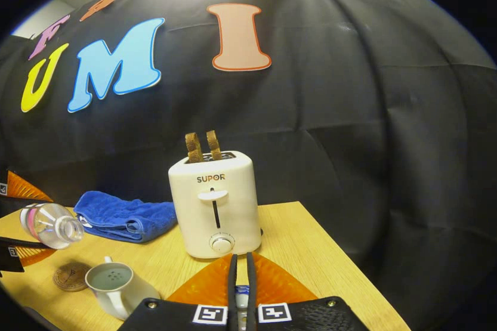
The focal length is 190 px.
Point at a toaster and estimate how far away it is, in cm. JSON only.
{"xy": [213, 188], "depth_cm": 23.3}
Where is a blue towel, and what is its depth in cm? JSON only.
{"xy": [133, 221], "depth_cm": 31.7}
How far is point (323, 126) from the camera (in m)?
0.42
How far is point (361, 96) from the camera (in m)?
0.34
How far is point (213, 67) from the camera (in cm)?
41.6
